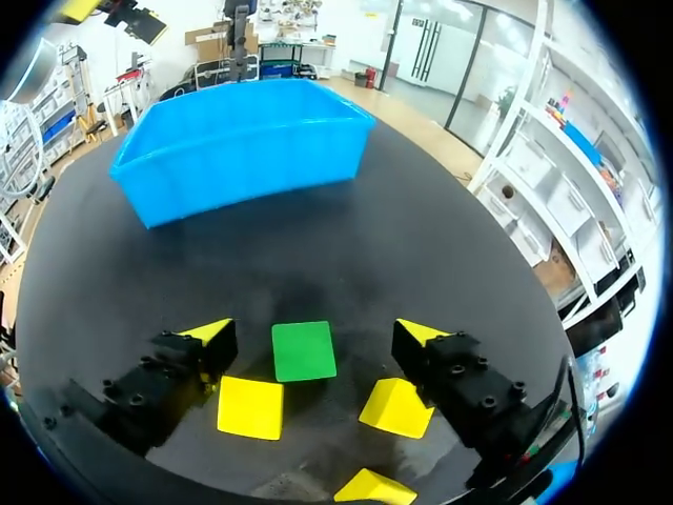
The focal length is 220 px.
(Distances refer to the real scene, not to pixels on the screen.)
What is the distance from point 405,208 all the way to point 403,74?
3660 mm

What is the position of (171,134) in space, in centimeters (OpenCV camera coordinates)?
(-20.4, -15.1, 22.1)

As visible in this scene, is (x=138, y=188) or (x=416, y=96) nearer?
(x=138, y=188)

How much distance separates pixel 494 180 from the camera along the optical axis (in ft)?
3.149

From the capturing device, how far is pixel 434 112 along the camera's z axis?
2442 mm

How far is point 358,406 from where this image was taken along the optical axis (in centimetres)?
10.4

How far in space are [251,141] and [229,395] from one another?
0.159m

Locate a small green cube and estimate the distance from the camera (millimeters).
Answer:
[303, 350], 97 millimeters

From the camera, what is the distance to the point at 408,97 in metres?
2.672

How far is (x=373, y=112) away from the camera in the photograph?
2220 millimetres

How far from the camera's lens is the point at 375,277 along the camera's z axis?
157mm

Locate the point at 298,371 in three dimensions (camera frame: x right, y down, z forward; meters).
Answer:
(-0.012, 0.059, 0.092)

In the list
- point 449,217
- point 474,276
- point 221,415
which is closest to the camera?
point 221,415

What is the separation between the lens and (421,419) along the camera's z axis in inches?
2.99

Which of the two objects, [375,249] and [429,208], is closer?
[375,249]

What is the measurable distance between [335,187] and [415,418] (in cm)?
19.6

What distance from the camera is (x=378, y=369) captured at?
4.66 inches

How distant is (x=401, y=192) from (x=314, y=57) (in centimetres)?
440.4
